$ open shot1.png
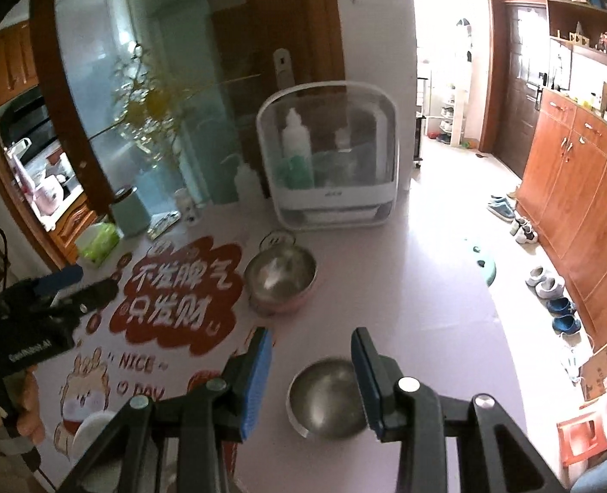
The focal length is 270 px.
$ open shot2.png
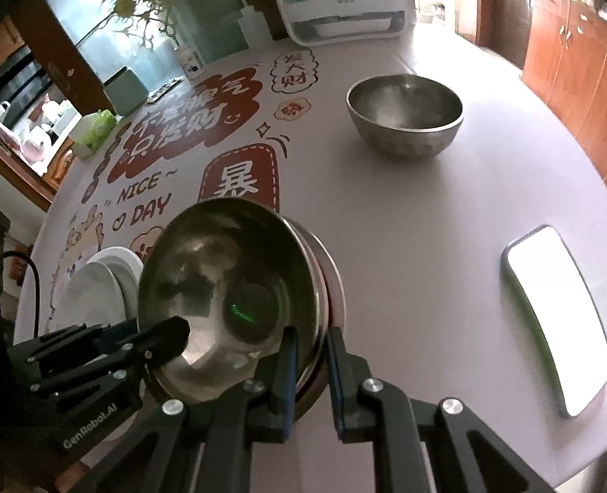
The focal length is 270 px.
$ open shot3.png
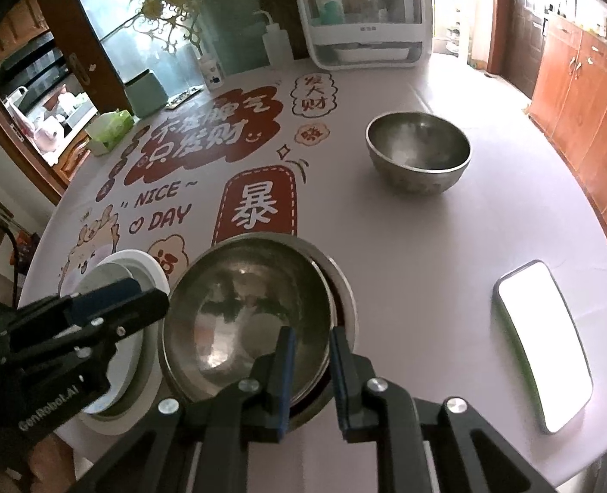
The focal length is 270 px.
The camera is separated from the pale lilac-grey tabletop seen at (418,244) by 23.0 cm.
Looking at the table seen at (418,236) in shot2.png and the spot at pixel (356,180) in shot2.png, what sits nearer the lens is the table seen at (418,236) in shot2.png.
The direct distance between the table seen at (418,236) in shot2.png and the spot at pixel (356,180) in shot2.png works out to 7.9 cm.
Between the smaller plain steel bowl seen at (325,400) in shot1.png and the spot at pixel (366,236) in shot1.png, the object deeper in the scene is the spot at pixel (366,236) in shot1.png.
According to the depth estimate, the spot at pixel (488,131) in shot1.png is 225.3 cm from the camera.
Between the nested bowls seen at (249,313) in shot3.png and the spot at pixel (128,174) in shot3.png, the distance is 45.0 cm.
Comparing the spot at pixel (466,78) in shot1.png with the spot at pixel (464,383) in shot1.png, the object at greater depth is the spot at pixel (466,78) in shot1.png.
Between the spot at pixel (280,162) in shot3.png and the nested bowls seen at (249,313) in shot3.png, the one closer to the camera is the nested bowls seen at (249,313) in shot3.png.
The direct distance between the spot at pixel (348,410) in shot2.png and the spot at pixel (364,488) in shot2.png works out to 12.7 cm.
